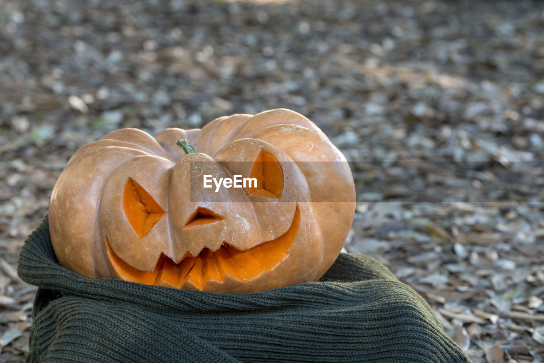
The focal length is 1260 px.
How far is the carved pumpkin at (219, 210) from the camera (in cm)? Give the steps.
Endpoints: (48, 228), (354, 189)
Real span ≈ 31.9 cm
Span in pixels = sqrt((354 - 48)^2 + (228 - 189)^2) = 308 px
Distance = focal length * real span / span in pixels = 1260 * 31.9 / 308 = 130.5 cm
